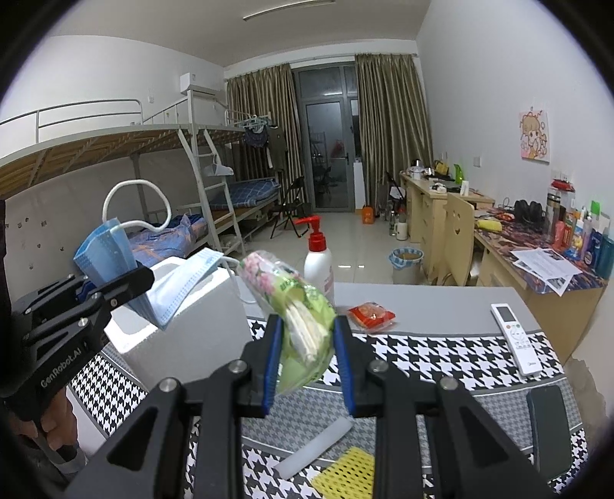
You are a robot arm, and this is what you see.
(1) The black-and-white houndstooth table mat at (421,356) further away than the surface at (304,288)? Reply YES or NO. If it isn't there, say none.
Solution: YES
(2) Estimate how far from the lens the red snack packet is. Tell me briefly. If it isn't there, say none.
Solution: Its depth is about 1.3 ft.
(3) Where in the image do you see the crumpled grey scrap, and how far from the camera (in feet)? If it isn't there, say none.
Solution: none
